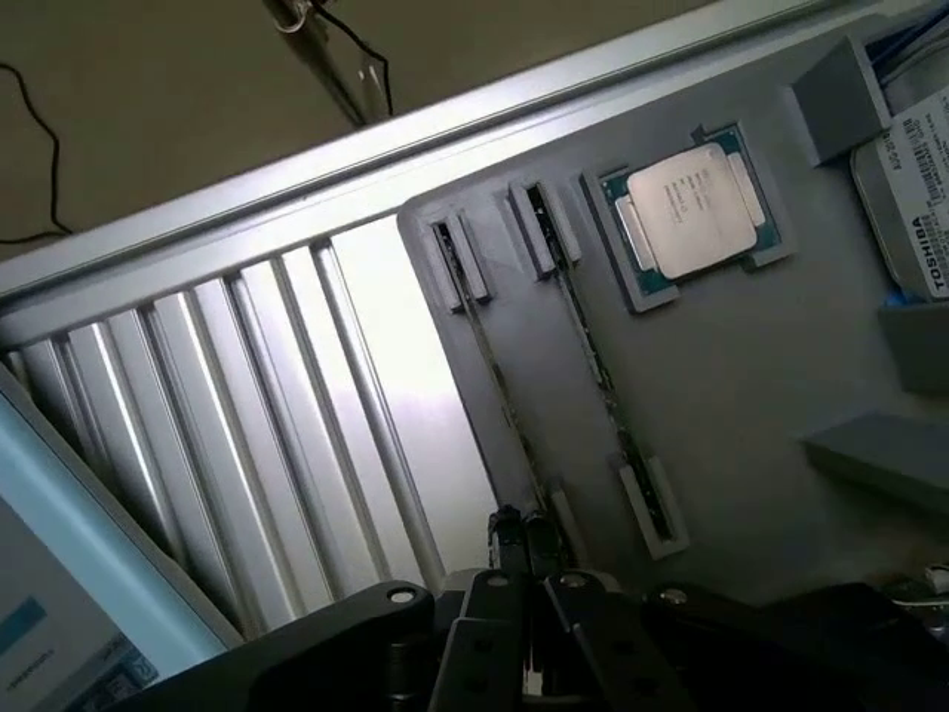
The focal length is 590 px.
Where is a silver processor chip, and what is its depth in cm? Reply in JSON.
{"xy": [690, 215], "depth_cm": 21.1}
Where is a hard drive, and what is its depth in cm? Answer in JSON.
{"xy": [914, 178], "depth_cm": 18.7}
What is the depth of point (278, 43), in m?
1.084
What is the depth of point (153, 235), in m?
0.239
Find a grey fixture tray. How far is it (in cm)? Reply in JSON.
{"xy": [742, 371], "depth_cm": 22.5}
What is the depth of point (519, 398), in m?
0.229
